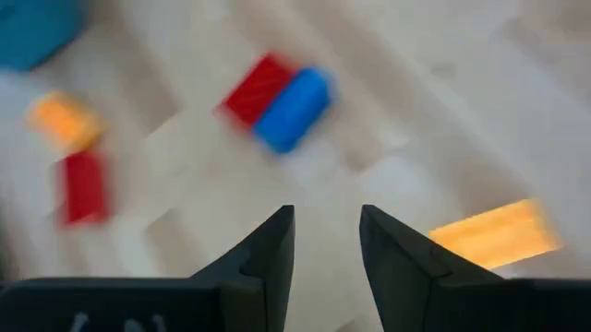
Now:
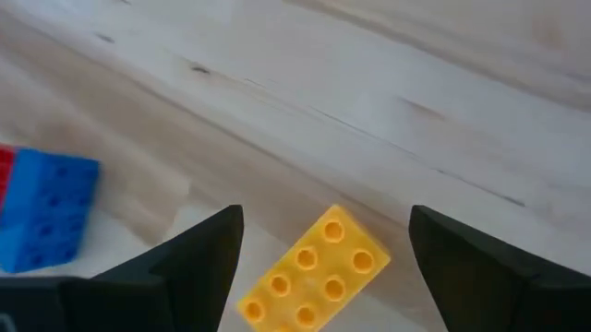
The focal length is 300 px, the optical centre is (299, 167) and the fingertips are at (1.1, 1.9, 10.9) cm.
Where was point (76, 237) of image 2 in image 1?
[295, 140]
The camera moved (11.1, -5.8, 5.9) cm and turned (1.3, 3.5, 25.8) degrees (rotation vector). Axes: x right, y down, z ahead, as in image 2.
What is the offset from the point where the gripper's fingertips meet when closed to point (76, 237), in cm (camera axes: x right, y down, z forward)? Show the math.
Match in image 1: (295, 140)
Lens distortion: small
Corrected for the turn = (295, 140) rotated by (-1.3, -3.5, -25.8) degrees = (267, 155)
Parallax in x = 267 - 76 = 191 px
Pixels from centre = 267 - 299 = -32 px
Depth = (focal length × move right - pixels from centre × move ahead) / parallax = (300 × 11.1 - (-32) × 5.9) / 191 = (3330 - (-188.8)) / 191 = 3518.8 / 191 = 18.4 cm
Right of the camera ≈ -13.9 cm
Down from the camera ≈ 4.4 cm
From the fingertips = (right, down, depth) - fingertips = (-13.9, 4.4, 18.4) - (1.1, 1.9, 10.9) = (-15.0, 2.5, 7.5) cm
Between the fingers? no
